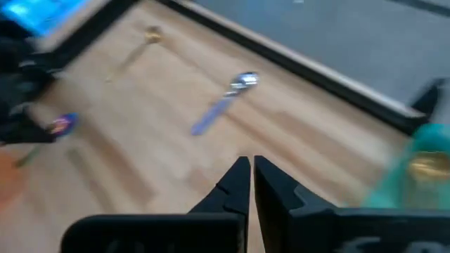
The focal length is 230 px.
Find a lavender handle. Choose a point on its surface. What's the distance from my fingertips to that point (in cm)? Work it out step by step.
Where the fingertips would meet: at (251, 166), depth ≈ 10.9 cm
Lavender handle: at (202, 125), depth ≈ 42.4 cm
Ahead = object depth - fingertip depth = 42.4 - 10.9 = 31.5 cm
Right of the fingertips ≈ -6.0 cm
Down from the fingertips ≈ -2.2 cm
Total distance = √(ahead² + right² + down²) = √(31.5² + (-6.0)² + (-2.2)²) = 32.1 cm
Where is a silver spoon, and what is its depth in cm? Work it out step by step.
Pixel: (246, 80)
Opposite edges: (191, 130), (254, 72)
Span in pixels = √((254 - 191)² + (130 - 72)²) = 86 px
Actual span ≈ 16.4 cm
Distance from the camera = focal length · actual span / span in pixels = 230 · 16.4 / 86 = 43.9 cm
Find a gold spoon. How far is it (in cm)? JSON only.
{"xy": [153, 32], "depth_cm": 56.1}
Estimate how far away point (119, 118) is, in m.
0.482
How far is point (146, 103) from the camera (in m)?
0.480
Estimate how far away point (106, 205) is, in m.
0.408
